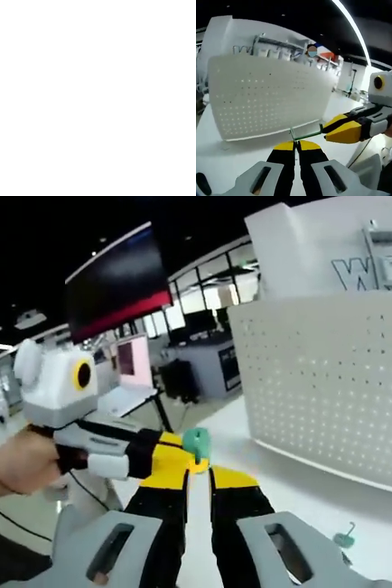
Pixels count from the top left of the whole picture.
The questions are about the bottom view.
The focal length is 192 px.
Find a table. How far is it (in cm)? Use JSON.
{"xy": [304, 488], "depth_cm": 31.5}
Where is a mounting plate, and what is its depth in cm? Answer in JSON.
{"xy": [357, 389], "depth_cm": 23.7}
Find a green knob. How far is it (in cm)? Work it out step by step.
Position in the image: (195, 442)
Opposite edges: (182, 445), (211, 445)
Size in the image = 211 − 182 = 29 px
Real size ≈ 2.4 cm
Distance from the camera = focal length × real size ÷ size in the image = 192 × 2.4 ÷ 29 = 15.9 cm
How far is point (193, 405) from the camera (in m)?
2.701
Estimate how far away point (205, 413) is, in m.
2.437
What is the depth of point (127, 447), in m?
0.136
